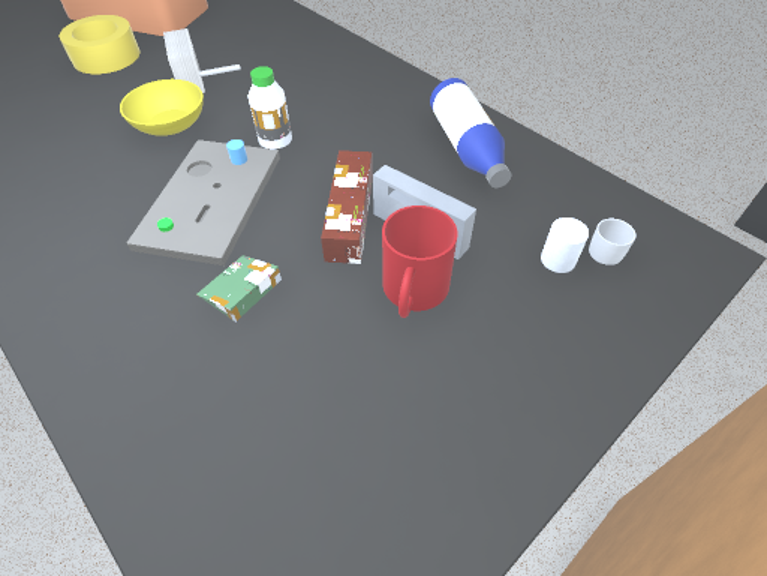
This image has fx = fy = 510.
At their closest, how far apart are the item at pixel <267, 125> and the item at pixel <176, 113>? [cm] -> 8.8 centimeters.
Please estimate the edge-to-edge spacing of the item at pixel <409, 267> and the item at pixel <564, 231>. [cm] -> 11.9 centimeters.
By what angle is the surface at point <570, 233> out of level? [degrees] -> 0°.
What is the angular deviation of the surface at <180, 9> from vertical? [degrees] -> 0°.
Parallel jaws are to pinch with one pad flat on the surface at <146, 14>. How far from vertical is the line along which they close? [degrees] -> 90°.
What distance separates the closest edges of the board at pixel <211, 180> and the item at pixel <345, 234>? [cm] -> 9.8 centimeters.
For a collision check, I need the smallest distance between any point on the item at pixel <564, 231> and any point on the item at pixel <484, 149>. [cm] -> 10.4 centimeters.
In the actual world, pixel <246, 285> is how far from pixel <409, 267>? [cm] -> 19.2 centimeters.
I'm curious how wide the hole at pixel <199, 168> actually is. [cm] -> 3.4 centimeters.
